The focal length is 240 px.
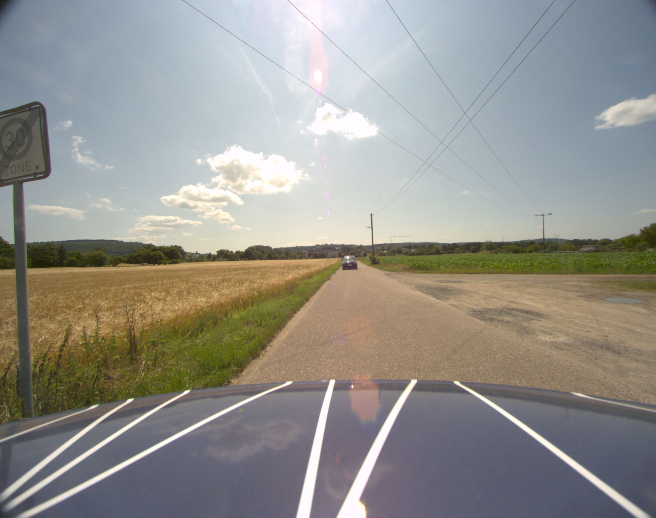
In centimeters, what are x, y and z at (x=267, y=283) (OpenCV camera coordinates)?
(-295, 121, 1191)

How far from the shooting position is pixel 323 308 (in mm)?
7867

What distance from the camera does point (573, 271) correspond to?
53.9 ft

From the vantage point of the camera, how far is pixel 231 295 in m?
7.43

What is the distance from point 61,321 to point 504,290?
15.1 metres

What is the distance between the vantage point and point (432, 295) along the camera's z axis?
33.6ft

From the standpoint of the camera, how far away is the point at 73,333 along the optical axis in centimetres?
416

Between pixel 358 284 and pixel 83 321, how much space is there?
11.5 m

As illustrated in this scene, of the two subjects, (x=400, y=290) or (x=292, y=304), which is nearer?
(x=292, y=304)

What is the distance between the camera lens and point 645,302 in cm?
799

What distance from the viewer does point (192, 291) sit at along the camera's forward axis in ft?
29.5

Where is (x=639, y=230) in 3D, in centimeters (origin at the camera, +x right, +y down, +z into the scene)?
(7827, -732, 5903)

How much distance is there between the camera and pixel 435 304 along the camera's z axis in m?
8.64

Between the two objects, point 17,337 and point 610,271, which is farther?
point 610,271

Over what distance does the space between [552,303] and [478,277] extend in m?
8.33

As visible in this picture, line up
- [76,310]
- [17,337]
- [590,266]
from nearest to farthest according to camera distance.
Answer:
[17,337], [76,310], [590,266]

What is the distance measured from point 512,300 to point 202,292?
37.7ft

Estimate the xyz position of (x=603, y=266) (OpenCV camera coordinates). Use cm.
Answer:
(1919, 51, 1642)

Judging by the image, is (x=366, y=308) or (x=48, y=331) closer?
(x=48, y=331)

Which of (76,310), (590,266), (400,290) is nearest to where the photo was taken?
(76,310)

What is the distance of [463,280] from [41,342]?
17661 mm

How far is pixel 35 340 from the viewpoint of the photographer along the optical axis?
3918 mm

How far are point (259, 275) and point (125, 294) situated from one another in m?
7.61
